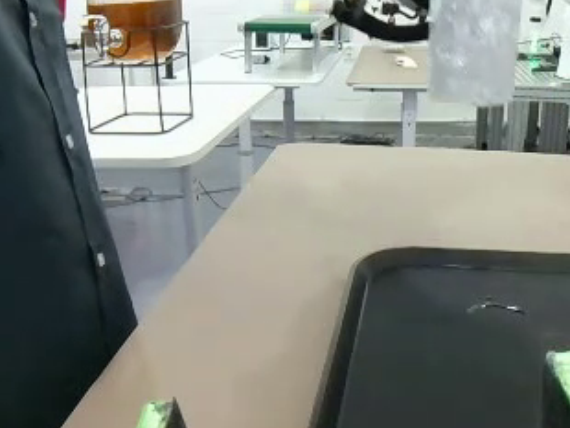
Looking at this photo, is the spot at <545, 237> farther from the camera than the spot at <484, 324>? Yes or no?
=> yes
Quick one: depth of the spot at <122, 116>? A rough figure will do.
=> Depth: 114 centimetres.
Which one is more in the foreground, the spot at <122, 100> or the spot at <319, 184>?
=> The spot at <319, 184> is closer to the camera.
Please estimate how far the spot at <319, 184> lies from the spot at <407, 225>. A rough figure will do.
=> 15 centimetres or so.
